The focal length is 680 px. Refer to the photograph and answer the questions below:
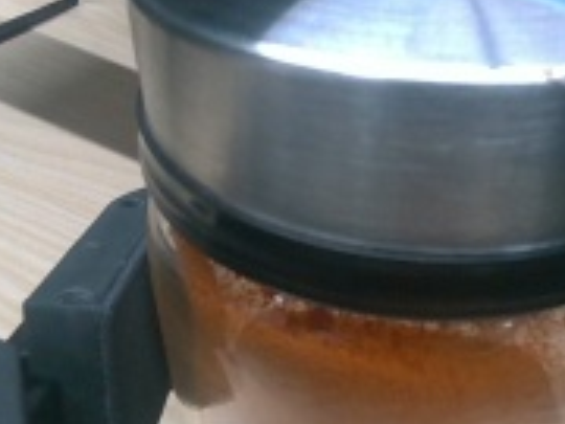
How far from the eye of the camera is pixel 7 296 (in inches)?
11.66

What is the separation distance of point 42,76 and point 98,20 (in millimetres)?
90

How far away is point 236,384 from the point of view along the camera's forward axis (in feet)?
0.235

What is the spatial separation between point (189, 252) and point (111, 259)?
0.73 inches

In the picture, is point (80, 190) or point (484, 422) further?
point (80, 190)

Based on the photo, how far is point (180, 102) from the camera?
5.9cm

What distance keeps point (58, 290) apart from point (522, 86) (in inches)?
2.10

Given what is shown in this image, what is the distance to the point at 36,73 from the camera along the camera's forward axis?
0.438 m

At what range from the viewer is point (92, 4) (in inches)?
20.73

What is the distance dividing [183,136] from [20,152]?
0.341m

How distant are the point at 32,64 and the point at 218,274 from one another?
42.3 centimetres

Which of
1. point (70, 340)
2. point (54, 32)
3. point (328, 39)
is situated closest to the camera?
point (328, 39)

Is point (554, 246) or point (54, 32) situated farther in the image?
point (54, 32)

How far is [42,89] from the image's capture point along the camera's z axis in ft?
1.392

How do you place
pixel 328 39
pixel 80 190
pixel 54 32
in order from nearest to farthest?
1. pixel 328 39
2. pixel 80 190
3. pixel 54 32

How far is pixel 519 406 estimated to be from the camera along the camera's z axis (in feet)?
0.211

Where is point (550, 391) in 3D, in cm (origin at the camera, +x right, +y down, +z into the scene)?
(2.6, 1.7, 6.5)

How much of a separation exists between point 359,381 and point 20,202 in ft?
1.024

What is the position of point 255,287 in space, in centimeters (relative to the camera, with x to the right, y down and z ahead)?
(-0.2, 0.7, 6.3)

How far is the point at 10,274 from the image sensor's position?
30.7 cm

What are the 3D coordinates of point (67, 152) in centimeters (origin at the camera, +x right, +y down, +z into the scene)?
(-11.7, -3.3, 38.0)

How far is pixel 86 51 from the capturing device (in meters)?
0.467
